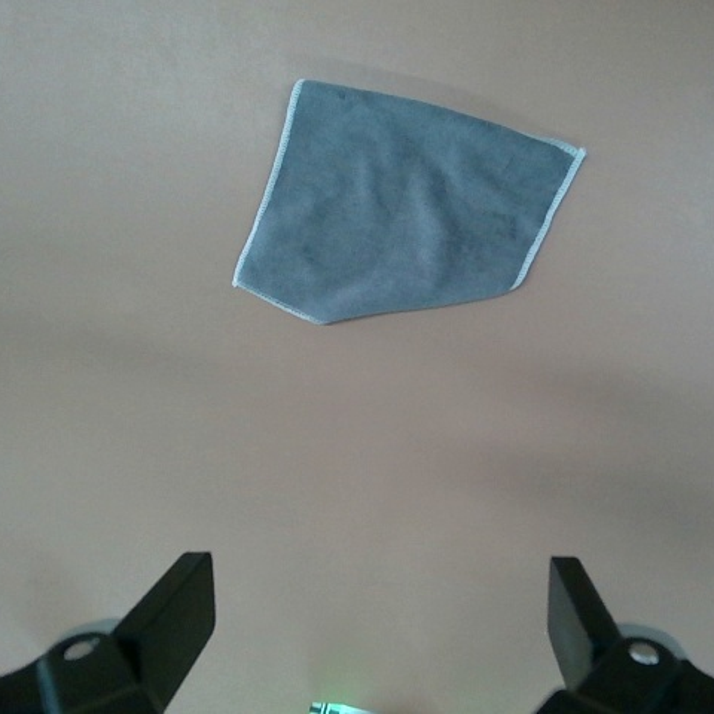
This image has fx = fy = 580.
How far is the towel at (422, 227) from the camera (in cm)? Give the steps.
Actual size ≈ 24.5 cm
Edges: (267, 183), (533, 259)
Size in the image = √((533 - 267)² + (259 - 183)²) = 277 px
Depth = focal length × actual size / size in the image = 580 × 24.5 / 277 = 51.3 cm
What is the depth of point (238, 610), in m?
0.612
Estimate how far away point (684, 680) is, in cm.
10.1
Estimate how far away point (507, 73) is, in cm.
48.0
